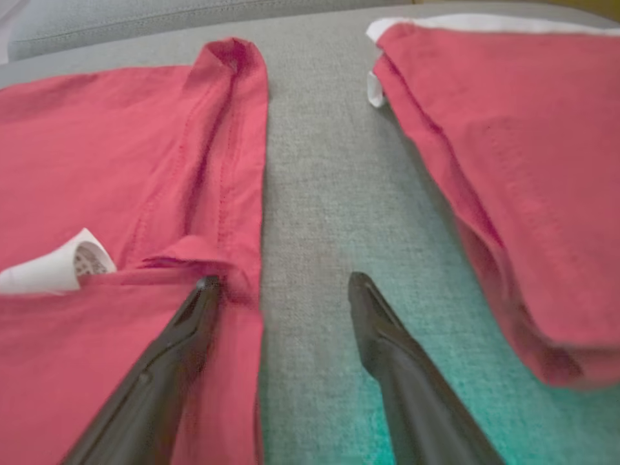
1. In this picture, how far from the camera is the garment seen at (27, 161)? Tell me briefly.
The range from the camera to the garment seen at (27, 161) is 14.2 cm.
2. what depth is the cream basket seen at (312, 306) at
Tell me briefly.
I can't answer that: there isn't a cream basket in the photo.
